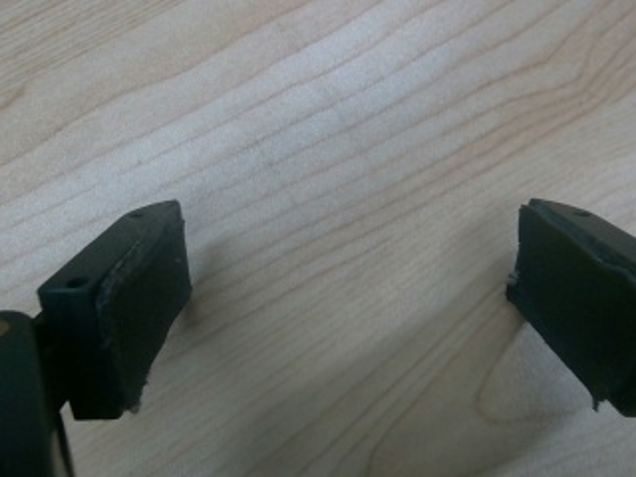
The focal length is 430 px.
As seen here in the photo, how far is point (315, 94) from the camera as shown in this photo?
0.368 ft

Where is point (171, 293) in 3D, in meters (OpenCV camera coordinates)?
(-0.029, 0.011, 0.085)

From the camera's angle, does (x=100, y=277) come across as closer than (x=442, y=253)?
Yes

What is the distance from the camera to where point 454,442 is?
0.10 meters

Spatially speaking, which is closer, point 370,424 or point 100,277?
point 100,277

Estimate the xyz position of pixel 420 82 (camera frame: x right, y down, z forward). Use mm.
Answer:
(27, -41, 112)

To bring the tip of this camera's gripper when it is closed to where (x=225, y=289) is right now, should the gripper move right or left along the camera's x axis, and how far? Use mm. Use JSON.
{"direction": "left", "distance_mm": 28}

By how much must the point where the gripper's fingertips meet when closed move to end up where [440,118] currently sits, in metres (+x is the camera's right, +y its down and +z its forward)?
(0.025, -0.026, 0.002)

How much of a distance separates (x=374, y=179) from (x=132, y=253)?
2.35 inches

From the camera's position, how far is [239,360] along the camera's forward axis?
0.328 feet

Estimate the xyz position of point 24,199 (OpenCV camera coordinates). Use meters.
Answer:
(-0.074, -0.010, 0.109)

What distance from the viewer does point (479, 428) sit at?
95 millimetres

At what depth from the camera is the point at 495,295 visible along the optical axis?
101 mm

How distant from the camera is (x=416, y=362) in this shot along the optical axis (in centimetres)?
9.8

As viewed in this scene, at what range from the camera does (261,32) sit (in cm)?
11.6

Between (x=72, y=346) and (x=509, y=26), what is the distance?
0.12 m

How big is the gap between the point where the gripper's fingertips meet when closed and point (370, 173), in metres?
0.01

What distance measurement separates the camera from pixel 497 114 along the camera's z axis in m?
0.11

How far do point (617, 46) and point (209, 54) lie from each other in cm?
10.8

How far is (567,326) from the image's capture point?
0.251ft

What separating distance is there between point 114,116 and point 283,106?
0.04m

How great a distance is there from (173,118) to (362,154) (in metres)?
0.05

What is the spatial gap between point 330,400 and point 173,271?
45mm

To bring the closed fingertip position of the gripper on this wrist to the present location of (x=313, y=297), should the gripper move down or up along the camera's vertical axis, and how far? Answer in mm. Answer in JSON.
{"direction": "down", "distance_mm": 18}
